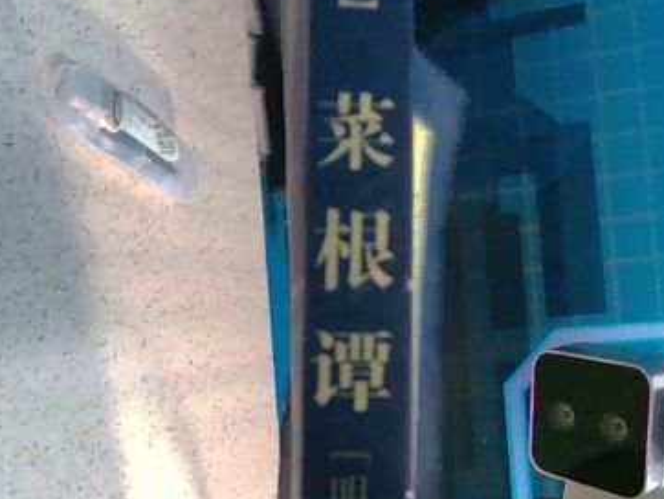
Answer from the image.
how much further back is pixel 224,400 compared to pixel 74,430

167 millimetres more distance.

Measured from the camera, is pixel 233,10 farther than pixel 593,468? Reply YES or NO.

YES.

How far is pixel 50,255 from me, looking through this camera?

Roughly 396 millimetres from the viewpoint.

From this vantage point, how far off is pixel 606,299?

Around 630 millimetres.

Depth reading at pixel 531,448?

Pixel 531,448 sits about 231 millimetres away.

